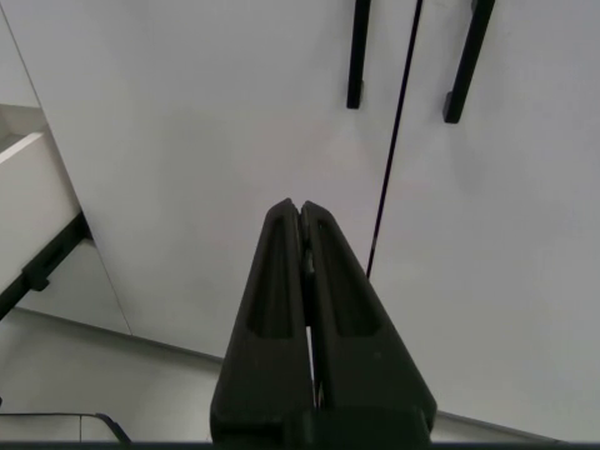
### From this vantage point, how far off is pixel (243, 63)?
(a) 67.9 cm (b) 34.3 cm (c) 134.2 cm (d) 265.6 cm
b

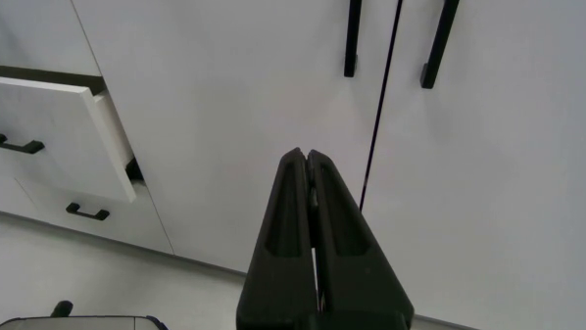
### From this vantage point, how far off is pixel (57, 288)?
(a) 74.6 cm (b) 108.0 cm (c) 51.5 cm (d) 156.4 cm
a

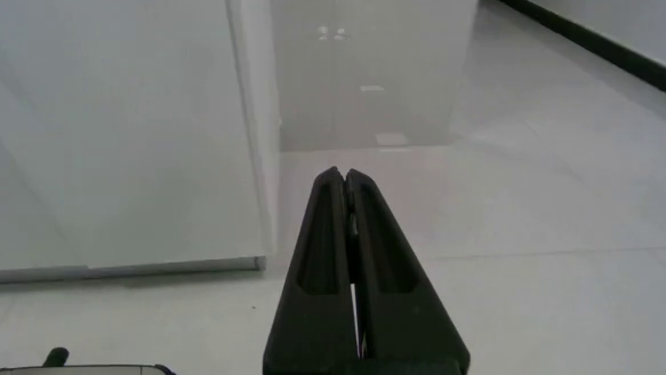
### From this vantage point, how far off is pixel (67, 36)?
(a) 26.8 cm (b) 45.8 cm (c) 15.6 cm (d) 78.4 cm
b

